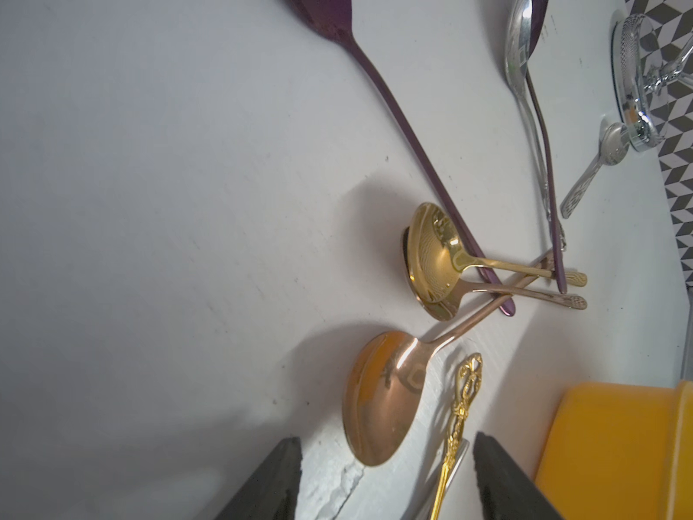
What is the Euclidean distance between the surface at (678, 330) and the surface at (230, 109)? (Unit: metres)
0.574 metres

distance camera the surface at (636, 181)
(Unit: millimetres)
351 millimetres

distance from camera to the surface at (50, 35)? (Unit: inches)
3.8 inches

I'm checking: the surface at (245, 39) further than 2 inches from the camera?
Yes

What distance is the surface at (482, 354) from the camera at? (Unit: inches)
6.7 inches

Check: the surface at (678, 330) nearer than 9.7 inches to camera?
No

